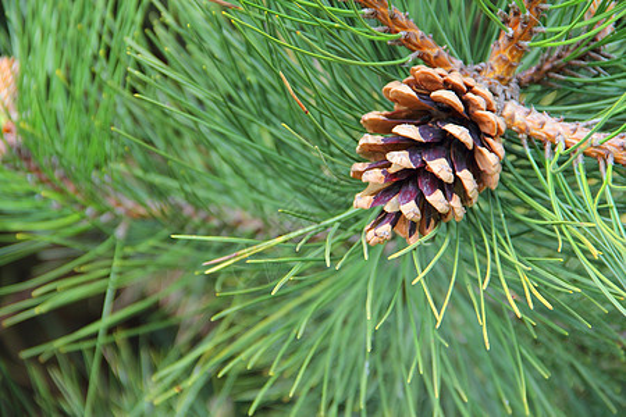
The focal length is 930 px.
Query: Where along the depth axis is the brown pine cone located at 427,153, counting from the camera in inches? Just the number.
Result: 11.9
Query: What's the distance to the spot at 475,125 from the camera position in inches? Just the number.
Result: 12.1
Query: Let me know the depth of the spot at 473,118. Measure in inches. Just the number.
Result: 12.0
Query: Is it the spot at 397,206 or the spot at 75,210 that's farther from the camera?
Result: spot at 75,210
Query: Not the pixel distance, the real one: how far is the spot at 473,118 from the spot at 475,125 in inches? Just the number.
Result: 0.2
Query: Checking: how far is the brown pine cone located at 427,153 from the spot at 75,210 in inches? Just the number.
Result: 6.7
